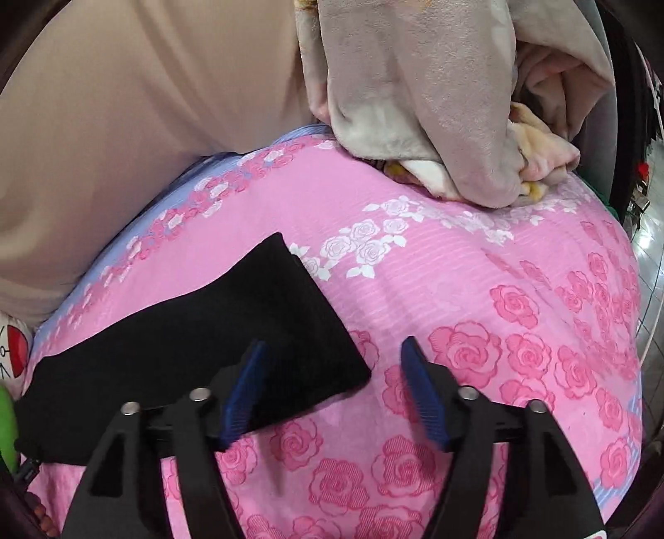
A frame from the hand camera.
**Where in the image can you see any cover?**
[498, 331]

